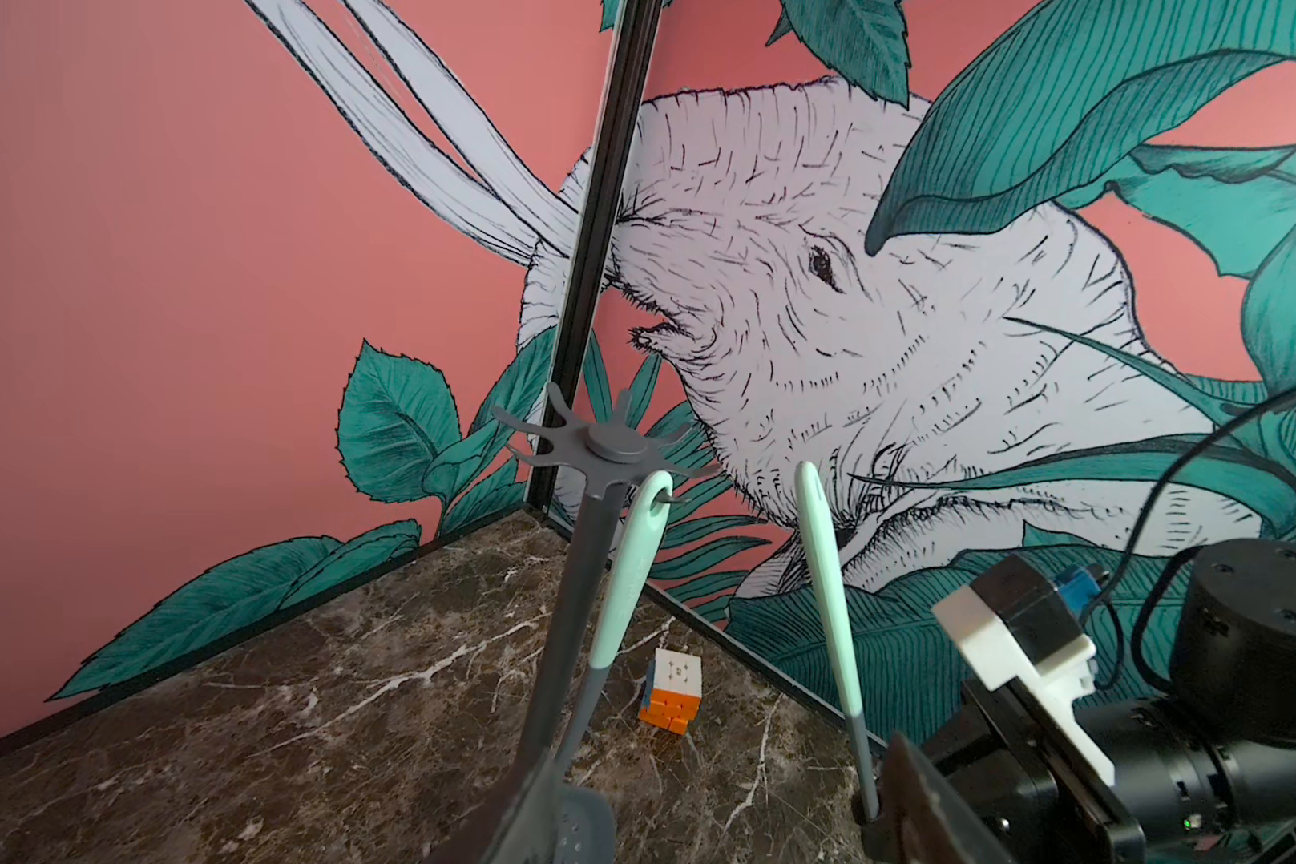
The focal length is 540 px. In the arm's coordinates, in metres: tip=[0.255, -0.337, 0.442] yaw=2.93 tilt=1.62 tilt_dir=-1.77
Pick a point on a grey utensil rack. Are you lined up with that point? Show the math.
Grey utensil rack: at (614, 442)
Where the gripper would land if it went straight down: below the picture
Gap right in the picture ≈ -0.041 m
Gap up in the picture ≈ 0.152 m
Picture right, in the arm's axes = (cos(yaw), sin(yaw)) = (cos(2.93), sin(2.93)) = (-0.978, 0.210)
Picture up, in the arm's axes = (-sin(yaw), cos(yaw)) = (-0.210, -0.978)
Move = gap right × picture right + gap up × picture up = -0.041 × (-0.978, 0.210) + 0.152 × (-0.210, -0.978) = (0.008, -0.157) m
Target = tip + move = (0.255, -0.337) + (0.008, -0.157) = (0.263, -0.494) m
Length of the move = √(0.008² + (-0.157)²) = 0.157 m
Lined up (within 0.02 m)? 0.157 ≥ 0.02, so no
